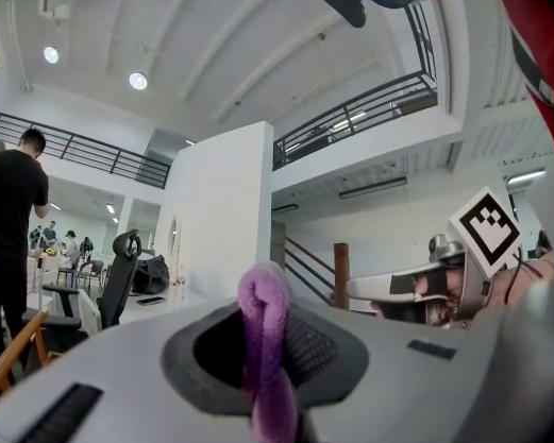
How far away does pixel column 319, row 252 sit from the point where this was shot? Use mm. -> 3156mm
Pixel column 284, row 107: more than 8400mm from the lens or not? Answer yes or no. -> No
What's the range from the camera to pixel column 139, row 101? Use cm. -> 281.2cm
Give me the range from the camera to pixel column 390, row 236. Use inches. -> 94.4in
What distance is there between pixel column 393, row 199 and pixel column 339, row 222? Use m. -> 1.057m
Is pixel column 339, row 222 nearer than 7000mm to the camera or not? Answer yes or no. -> Yes
